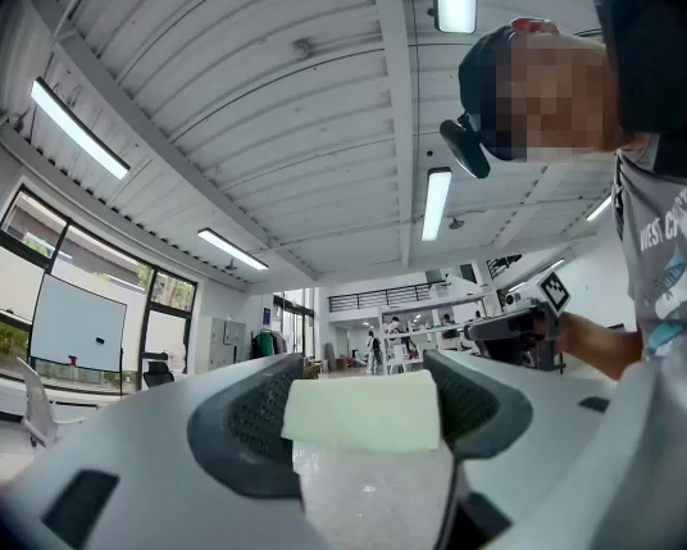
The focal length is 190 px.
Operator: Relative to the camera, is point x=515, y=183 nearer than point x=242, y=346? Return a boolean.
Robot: true
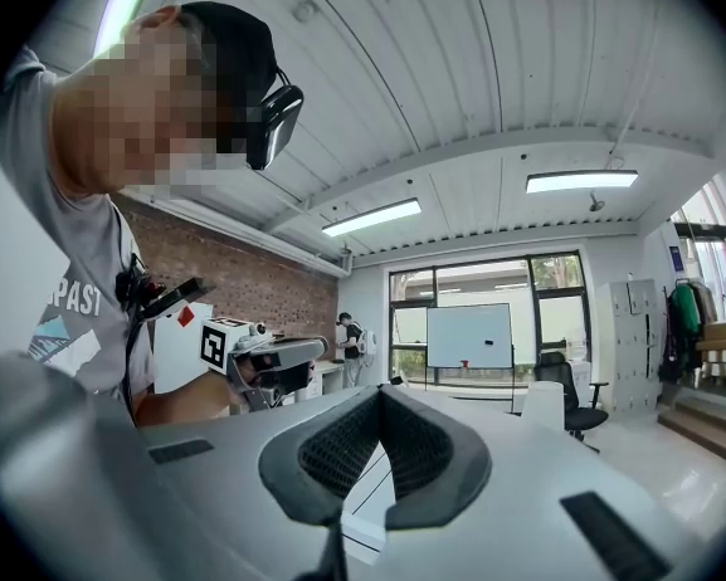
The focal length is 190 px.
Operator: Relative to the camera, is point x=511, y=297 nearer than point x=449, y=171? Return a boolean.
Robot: false
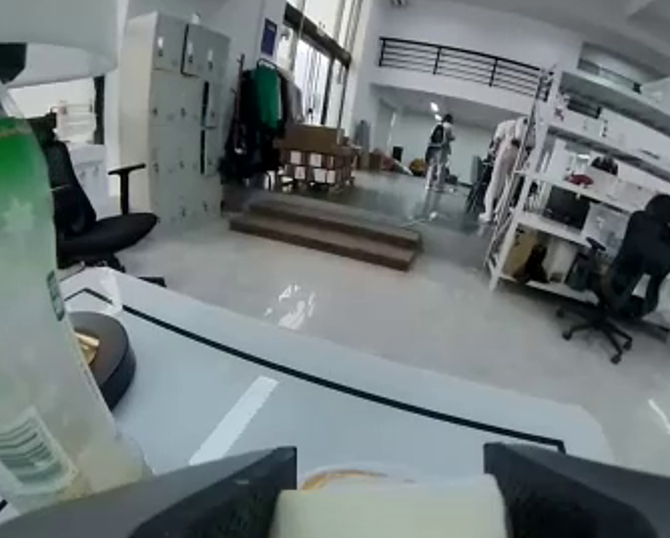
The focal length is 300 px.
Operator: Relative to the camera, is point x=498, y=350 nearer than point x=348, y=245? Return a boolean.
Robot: true
